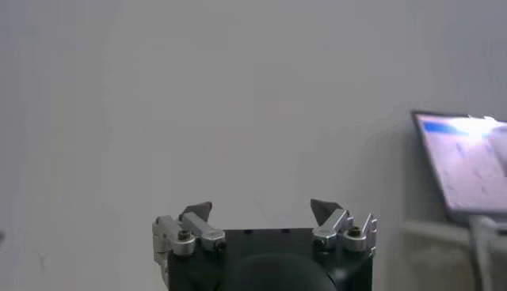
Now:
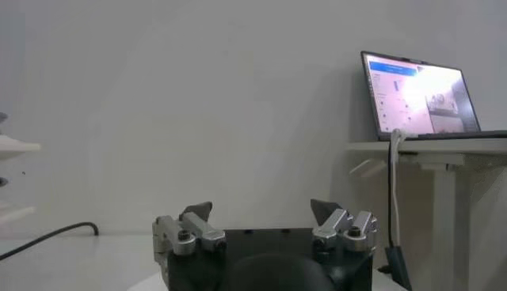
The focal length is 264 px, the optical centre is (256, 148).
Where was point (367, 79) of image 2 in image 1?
[423, 144]
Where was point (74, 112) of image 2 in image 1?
[98, 191]
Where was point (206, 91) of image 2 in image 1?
[237, 163]
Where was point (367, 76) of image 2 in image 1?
[422, 141]
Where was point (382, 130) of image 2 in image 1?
[450, 206]
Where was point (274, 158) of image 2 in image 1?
hidden
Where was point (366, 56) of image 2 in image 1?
[419, 117]
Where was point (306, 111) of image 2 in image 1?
[351, 181]
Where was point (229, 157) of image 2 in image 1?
hidden
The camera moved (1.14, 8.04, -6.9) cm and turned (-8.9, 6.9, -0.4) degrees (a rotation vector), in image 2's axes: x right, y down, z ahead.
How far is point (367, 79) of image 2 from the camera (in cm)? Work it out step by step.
Match in image 1: (423, 144)
Lens distortion: small
Corrected for the turn = (423, 144) rotated by (8.9, -6.9, 0.4) degrees = (383, 105)
Shift in y = 105 − 79 = 26 px
Pixels from centre = 105 − 148 = -43 px
Depth = (focal length × move down − pixels from centre × move ahead) / shift = (264 × 8.04 − (-43) × (-6.9)) / 26 = (2122.56 − 296.7) / 26 = 1825.86 / 26 = 70.2 cm
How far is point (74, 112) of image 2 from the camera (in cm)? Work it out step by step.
Match in image 1: (98, 191)
Lens distortion: small
Corrected for the turn = (98, 191) rotated by (8.9, -6.9, 0.4) degrees = (54, 150)
Shift in y = 150 − 112 = 38 px
Pixels from centre = 150 − 148 = 2 px
Depth = (focal length × move down − pixels from centre × move ahead) / shift = (264 × 8.04 − 2 × (-6.9)) / 38 = (2122.56 − (-13.8)) / 38 = 2136.36 / 38 = 56.2 cm
